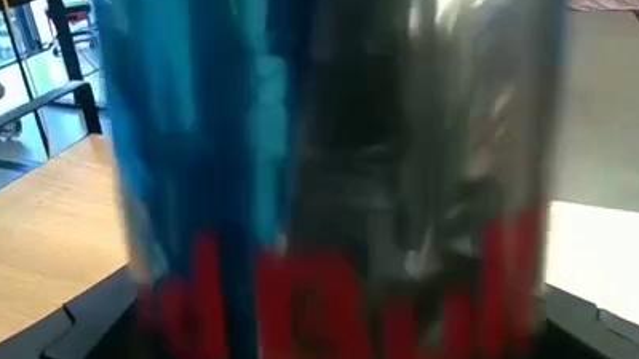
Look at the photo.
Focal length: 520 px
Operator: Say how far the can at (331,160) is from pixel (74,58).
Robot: Approximately 327.2 centimetres.
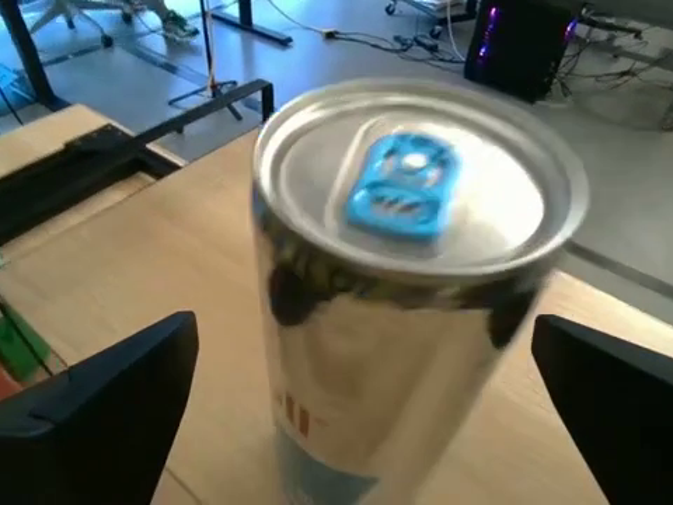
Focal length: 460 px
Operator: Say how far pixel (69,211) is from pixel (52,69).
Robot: Approximately 248.6 centimetres.
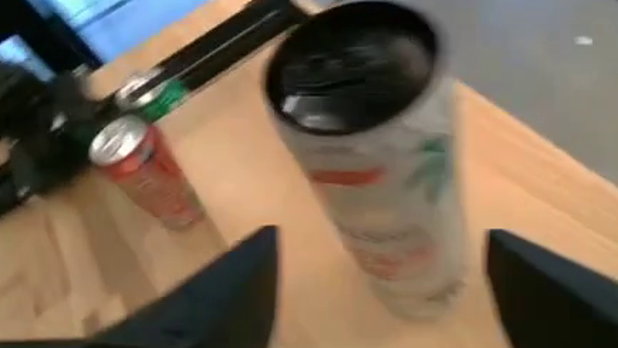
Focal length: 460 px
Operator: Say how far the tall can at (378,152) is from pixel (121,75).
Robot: Approximately 68.8 centimetres.
